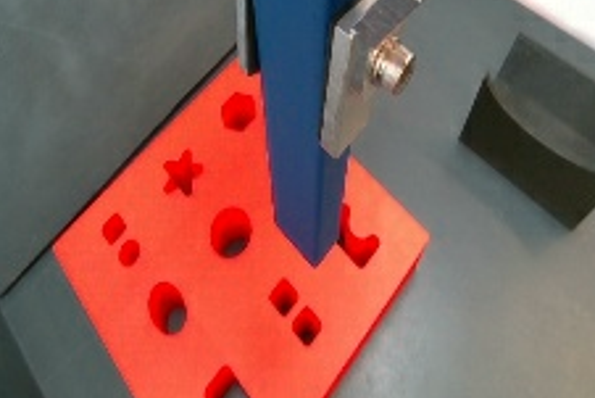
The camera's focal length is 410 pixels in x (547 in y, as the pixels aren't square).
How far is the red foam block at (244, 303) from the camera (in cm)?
31.6
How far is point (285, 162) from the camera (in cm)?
18.4
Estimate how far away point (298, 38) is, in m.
0.129
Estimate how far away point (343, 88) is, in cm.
12.5
